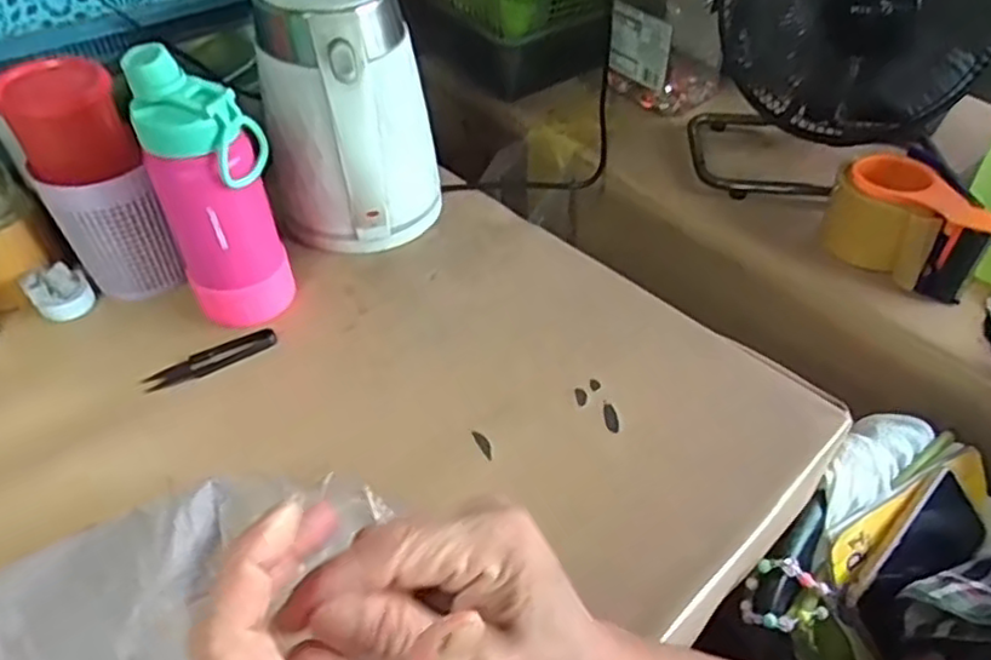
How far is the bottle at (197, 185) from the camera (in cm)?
57.0
